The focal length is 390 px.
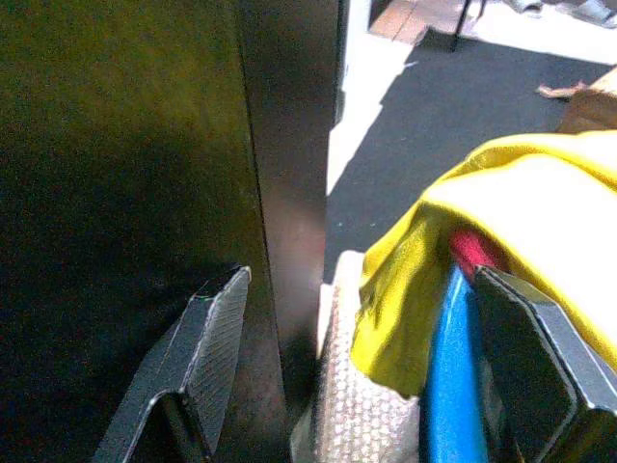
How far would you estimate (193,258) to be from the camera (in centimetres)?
10.5

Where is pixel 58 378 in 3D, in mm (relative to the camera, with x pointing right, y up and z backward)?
(-52, -30, -81)

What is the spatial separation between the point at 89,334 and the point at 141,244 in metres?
0.022

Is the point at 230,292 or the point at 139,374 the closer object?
the point at 139,374

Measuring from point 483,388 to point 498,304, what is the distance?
27 millimetres

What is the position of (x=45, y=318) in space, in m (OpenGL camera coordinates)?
(-0.051, -0.016, -0.075)

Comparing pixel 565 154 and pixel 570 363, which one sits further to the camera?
pixel 565 154

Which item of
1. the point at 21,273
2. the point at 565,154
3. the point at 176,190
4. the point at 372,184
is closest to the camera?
the point at 21,273

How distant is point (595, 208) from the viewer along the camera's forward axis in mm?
123

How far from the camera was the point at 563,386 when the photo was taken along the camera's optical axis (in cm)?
6.8

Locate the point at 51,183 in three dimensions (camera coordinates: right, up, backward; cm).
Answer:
(-4.5, 0.8, -6.8)

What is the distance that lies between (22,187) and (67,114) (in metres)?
0.014

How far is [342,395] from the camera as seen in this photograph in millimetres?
416

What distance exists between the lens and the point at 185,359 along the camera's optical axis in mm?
71

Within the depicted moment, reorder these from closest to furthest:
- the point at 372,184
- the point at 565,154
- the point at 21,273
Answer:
the point at 21,273
the point at 565,154
the point at 372,184

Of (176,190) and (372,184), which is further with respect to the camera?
(372,184)

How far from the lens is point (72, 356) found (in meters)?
0.082

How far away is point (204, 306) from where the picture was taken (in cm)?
8.5

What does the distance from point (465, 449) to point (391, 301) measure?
5.7 cm

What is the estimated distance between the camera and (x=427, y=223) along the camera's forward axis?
0.135 m

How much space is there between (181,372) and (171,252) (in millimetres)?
36

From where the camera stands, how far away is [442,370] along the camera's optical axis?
10.2 centimetres
